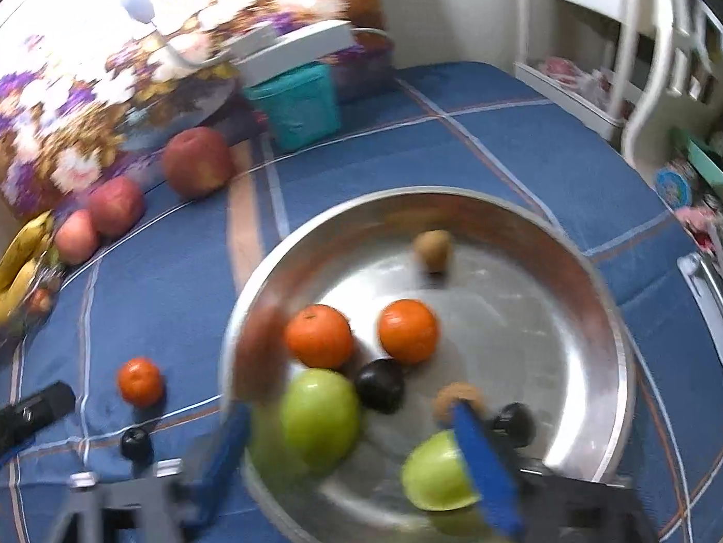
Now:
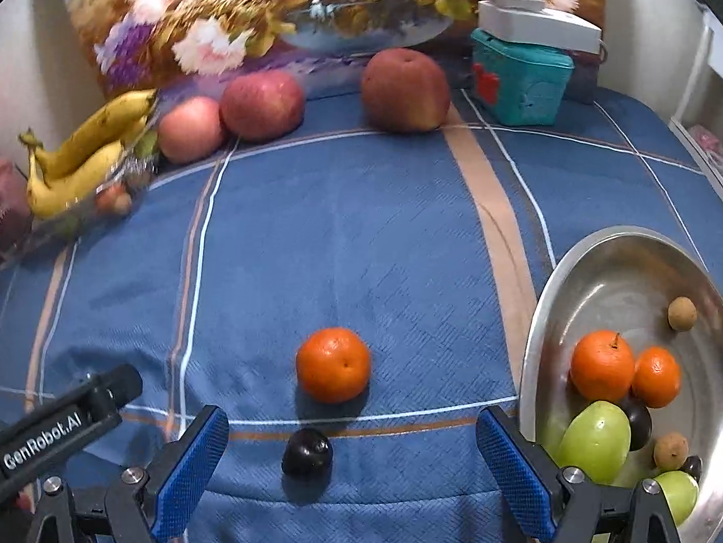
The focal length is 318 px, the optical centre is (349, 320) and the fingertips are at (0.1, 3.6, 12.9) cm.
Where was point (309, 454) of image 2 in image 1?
[132, 442]
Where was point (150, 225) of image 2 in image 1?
[62, 316]
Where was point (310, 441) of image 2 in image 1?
[132, 433]
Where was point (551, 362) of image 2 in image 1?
[284, 347]
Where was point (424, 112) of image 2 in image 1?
[202, 177]
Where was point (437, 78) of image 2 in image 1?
[209, 145]
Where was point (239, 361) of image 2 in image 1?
[110, 394]
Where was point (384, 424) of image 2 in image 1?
[175, 417]
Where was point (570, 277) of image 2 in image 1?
[279, 272]
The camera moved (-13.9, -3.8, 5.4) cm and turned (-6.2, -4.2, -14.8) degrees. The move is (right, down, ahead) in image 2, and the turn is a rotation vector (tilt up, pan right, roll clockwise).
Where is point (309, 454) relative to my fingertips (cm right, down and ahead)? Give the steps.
Same point in image 1: (132, 442)
Lens distortion: too large to triangulate
Depth ≈ 13.7 cm
Right of the camera ≈ -1.9 cm
Down from the camera ≈ 6.2 cm
From the fingertips = (right, down, depth) − fingertips = (-1.9, 6.2, 13.7) − (0.1, 3.6, 12.9) = (-2.0, 2.6, 0.8) cm
If I closed now, would that point be between the fingertips? no
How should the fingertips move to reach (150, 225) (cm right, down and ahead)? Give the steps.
Same point in image 1: (62, 316)
Lens distortion: too large to triangulate
Depth ≈ 23.9 cm
Right of the camera ≈ -18.2 cm
Down from the camera ≈ -8.6 cm
From the fingertips = (right, down, depth) − fingertips = (-18.2, -8.6, 23.9) − (0.1, 3.6, 12.9) = (-18.3, -12.2, 11.0) cm
If I closed now, would that point be between the fingertips? no
